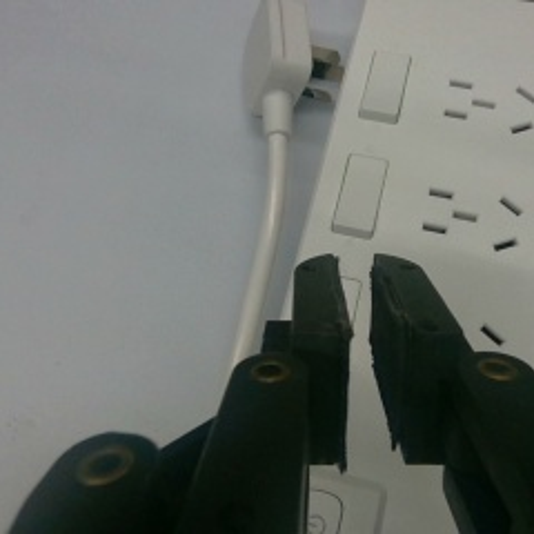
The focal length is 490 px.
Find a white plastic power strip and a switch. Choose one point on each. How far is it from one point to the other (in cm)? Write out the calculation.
White plastic power strip: at (443, 192), depth ≈ 16.2 cm
Switch: at (366, 172), depth ≈ 16.5 cm
Gap in the image plane ≈ 2.7 cm
Depth gap = 16.5 - 16.2 = 0.3 cm
Straight-line distance = √(gap in the image plane² + depth gap²) = √(2.7² + 0.3²) = 2.7 cm
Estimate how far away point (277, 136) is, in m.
0.175
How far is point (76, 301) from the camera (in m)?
0.186
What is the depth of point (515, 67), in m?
0.173
